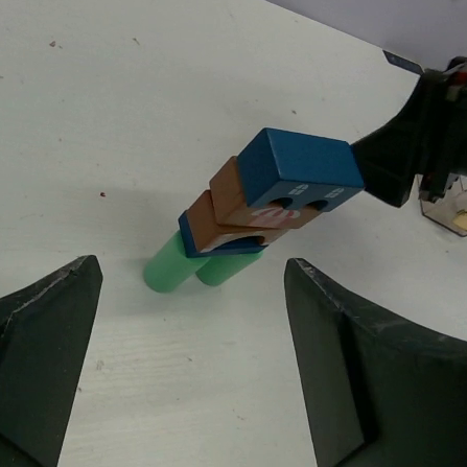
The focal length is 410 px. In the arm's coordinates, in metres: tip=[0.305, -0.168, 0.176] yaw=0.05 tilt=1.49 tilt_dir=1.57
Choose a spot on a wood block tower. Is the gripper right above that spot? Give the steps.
Wood block tower: at (271, 201)
Where the gripper would land: (82, 365)
Gap right in the image ≈ 0.053 m
Gap up in the image ≈ 0.058 m
Image right, in the arm's axes = (cos(yaw), sin(yaw)) = (cos(0.05), sin(0.05)) = (0.999, 0.050)
Image up, in the arm's axes = (-sin(yaw), cos(yaw)) = (-0.050, 0.999)
Move = gap right × image right + gap up × image up = 0.053 × (0.999, 0.050) + 0.058 × (-0.050, 0.999) = (0.050, 0.061) m
Goal = tip + move = (0.305, -0.168) + (0.050, 0.061) = (0.355, -0.107) m
Distance to move = √(0.050² + 0.061²) = 0.079 m
Lined up (within 0.02 m)? 0.079 ≥ 0.02, so no
